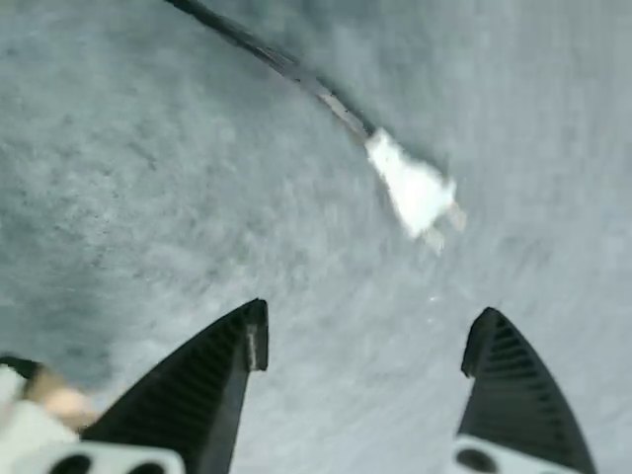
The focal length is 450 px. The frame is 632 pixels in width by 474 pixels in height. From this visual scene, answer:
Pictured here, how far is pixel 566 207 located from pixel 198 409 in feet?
0.631

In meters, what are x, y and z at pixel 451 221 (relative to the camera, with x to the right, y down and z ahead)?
(0.064, -0.005, 0.202)

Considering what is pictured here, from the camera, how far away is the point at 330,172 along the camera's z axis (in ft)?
0.610

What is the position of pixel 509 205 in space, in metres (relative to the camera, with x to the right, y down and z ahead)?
(0.091, -0.012, 0.204)

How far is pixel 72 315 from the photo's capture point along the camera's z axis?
18.9 centimetres

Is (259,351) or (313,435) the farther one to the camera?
(313,435)

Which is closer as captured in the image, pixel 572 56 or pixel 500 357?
pixel 500 357

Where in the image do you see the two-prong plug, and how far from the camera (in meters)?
[414, 193], 0.195 meters

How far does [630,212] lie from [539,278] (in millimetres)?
53

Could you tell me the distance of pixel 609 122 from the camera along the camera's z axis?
0.200 metres

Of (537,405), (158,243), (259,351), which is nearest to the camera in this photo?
(537,405)

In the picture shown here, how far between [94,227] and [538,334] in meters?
0.216

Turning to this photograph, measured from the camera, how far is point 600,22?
0.185 metres

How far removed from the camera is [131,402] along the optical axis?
0.086 meters

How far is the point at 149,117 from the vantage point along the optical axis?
16.8 cm

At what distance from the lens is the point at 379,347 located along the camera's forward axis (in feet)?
0.721

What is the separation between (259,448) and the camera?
0.751 ft

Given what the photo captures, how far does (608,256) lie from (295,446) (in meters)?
0.184
